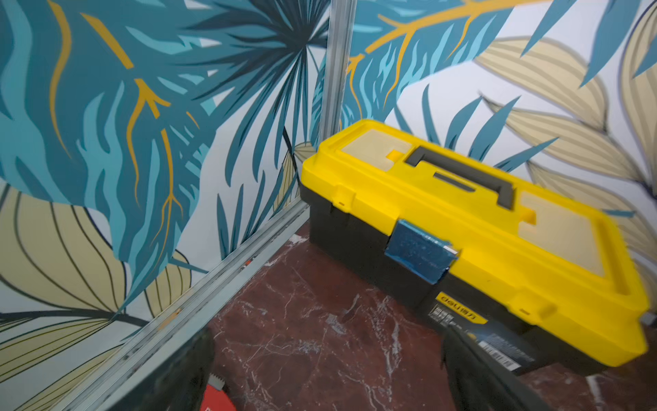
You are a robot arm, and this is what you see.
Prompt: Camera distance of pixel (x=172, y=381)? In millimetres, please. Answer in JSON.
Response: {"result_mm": 69}

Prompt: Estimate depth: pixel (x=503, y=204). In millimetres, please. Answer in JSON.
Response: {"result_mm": 258}

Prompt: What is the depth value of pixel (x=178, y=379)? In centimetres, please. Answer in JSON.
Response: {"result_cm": 7.2}

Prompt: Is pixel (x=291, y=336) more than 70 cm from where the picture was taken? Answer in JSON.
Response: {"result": false}

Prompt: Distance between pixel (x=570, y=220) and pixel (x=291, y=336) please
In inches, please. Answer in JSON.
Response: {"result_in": 13.8}

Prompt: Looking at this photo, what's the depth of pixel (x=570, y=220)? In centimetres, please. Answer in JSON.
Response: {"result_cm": 25.3}

